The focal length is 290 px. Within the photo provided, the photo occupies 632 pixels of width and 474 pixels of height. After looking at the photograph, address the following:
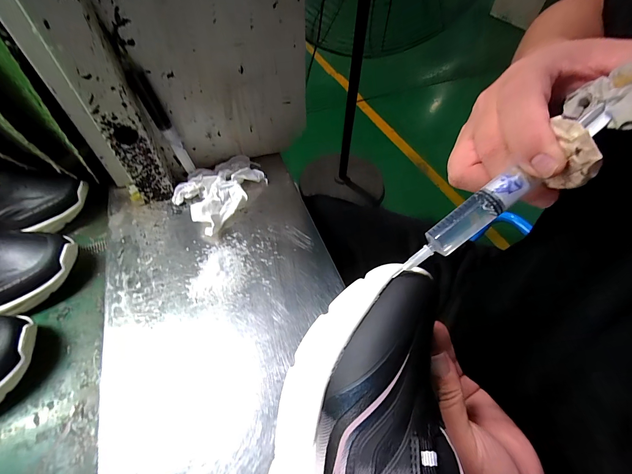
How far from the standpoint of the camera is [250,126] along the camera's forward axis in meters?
0.392

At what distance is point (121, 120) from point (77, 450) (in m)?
0.299

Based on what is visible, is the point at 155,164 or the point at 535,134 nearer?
the point at 535,134

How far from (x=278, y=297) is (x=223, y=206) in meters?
0.146

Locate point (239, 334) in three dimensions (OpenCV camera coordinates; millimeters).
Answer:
(-73, 94, 280)

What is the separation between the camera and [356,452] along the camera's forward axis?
0.130 meters

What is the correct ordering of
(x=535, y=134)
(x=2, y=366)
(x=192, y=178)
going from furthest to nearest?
1. (x=192, y=178)
2. (x=2, y=366)
3. (x=535, y=134)

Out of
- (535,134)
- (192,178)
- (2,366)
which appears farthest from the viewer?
(192,178)

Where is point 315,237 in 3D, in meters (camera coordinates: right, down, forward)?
(-0.001, 0.000, 0.355)

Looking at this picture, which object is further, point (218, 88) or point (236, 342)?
point (218, 88)

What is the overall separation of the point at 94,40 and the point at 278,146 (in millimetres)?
232

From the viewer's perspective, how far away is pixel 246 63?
330mm

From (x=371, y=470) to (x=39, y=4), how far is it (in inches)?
14.18

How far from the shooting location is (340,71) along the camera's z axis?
5.925 feet

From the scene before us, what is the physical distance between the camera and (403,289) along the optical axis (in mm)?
165

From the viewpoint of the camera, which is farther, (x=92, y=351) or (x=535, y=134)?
(x=92, y=351)

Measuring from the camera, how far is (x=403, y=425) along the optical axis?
13.2cm

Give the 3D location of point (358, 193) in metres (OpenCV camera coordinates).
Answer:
(0.190, -0.191, 1.298)

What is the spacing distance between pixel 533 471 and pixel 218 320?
0.858 feet

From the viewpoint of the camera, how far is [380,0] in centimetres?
71.5

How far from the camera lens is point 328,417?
0.141 m

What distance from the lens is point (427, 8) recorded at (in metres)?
0.881

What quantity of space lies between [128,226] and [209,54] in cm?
21.6
